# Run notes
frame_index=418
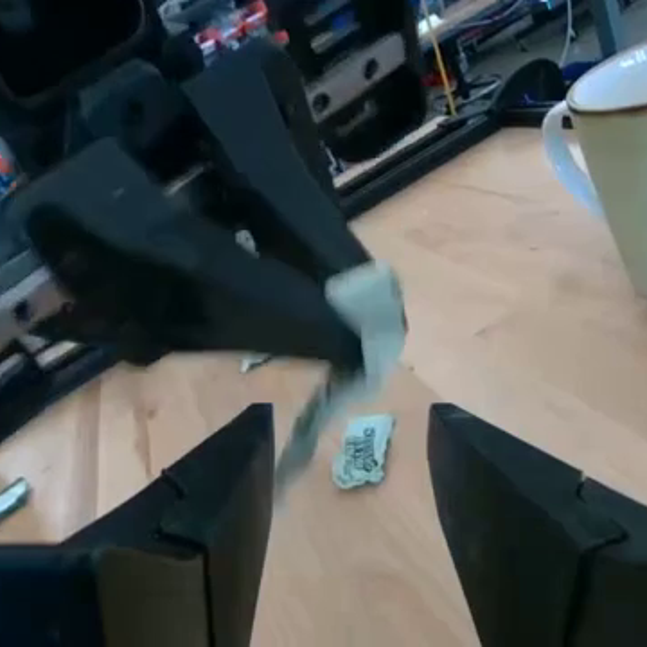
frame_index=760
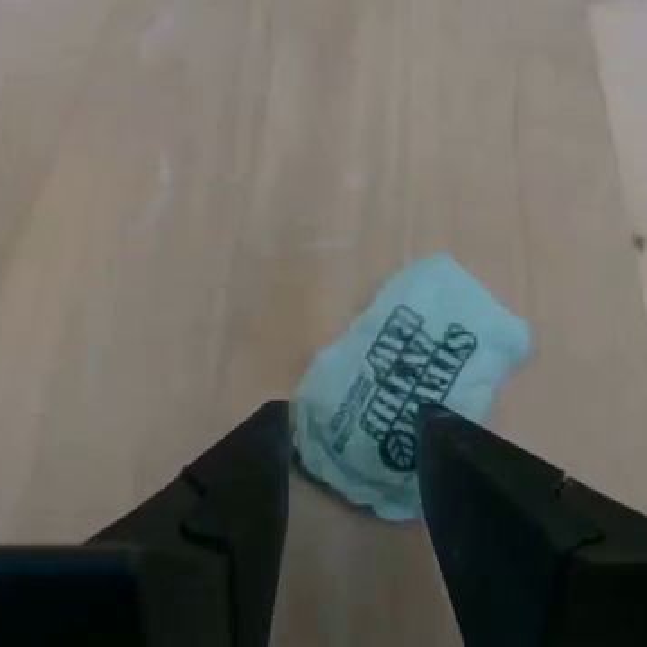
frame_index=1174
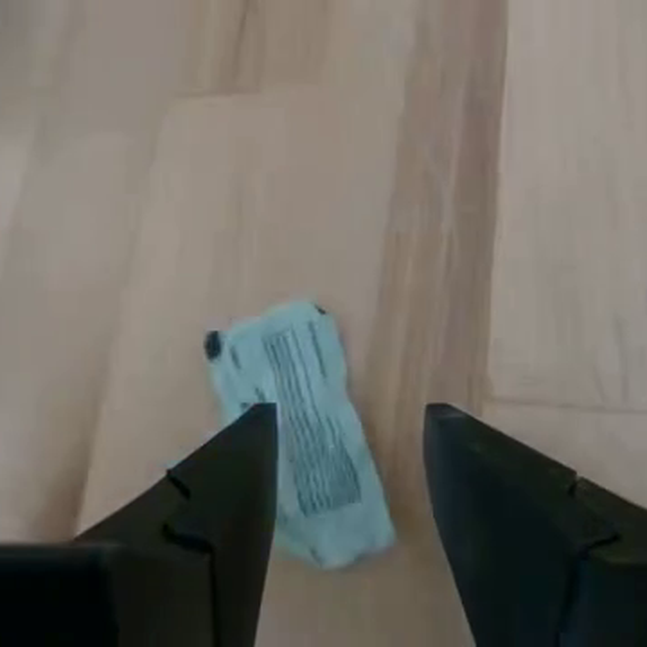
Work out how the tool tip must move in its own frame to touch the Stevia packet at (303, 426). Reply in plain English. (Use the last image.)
Estimate: 0.8 cm to the left, 1.1 cm down and 1.9 cm forward.

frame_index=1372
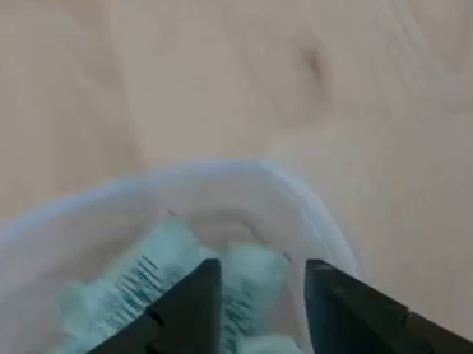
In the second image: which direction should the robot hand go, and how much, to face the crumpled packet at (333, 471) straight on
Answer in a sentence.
Go 0.3 cm to the left and 0.5 cm down.

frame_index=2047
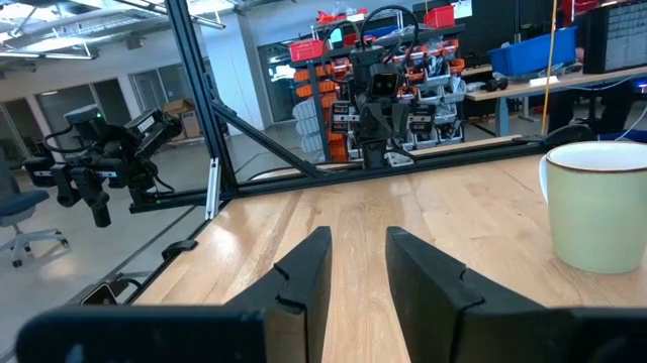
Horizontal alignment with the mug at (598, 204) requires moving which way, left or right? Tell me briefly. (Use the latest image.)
Right.

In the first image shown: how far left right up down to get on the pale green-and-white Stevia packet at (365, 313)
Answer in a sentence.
Go 0.3 cm to the right and 2.2 cm up.

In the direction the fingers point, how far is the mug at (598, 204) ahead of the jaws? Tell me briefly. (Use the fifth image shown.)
18.5 cm more.

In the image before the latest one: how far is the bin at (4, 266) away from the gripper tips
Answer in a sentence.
The gap is 10.5 cm.

